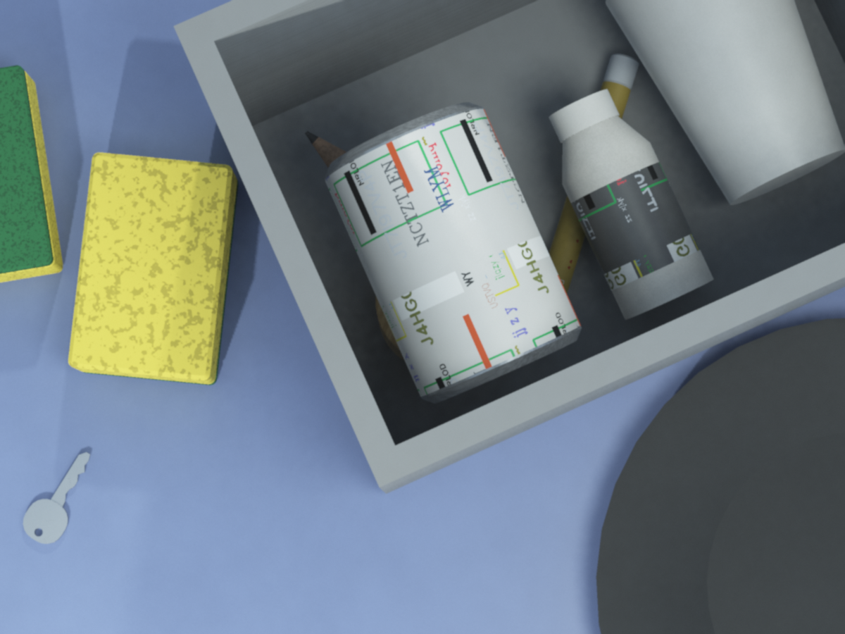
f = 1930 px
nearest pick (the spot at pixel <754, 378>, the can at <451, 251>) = the can at <451, 251>
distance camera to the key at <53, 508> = 35.8 inches
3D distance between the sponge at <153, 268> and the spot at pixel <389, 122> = 5.3 inches
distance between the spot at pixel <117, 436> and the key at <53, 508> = 1.8 inches
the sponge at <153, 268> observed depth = 35.1 inches
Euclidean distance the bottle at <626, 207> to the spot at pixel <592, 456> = 4.9 inches
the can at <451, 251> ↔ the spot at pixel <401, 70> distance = 7.1 inches
